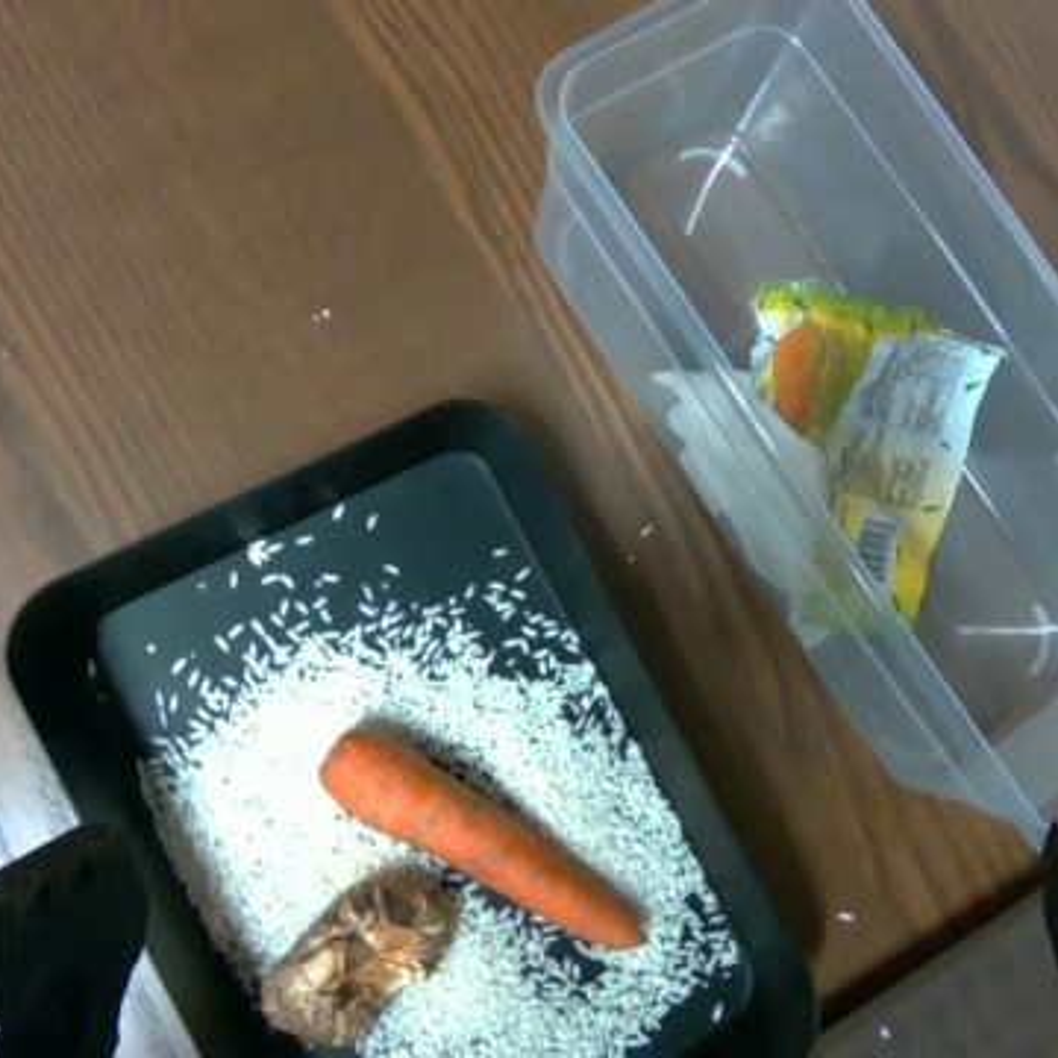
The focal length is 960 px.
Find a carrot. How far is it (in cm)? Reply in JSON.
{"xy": [386, 780], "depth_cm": 33.2}
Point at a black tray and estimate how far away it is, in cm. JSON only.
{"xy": [92, 715], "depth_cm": 33.7}
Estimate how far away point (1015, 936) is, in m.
0.403
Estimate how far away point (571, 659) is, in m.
0.380
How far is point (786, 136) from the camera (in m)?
0.409
